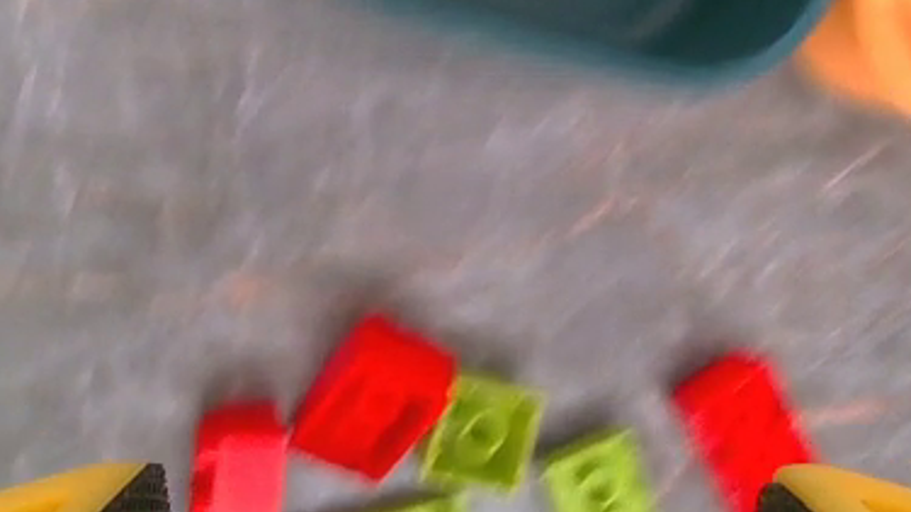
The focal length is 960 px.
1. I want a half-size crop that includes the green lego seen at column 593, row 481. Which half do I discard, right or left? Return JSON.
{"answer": "left"}
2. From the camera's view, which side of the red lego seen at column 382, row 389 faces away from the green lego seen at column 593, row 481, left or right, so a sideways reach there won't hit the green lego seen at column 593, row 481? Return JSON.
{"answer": "left"}
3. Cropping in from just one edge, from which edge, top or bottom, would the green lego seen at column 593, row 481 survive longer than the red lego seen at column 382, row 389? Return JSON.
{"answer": "top"}
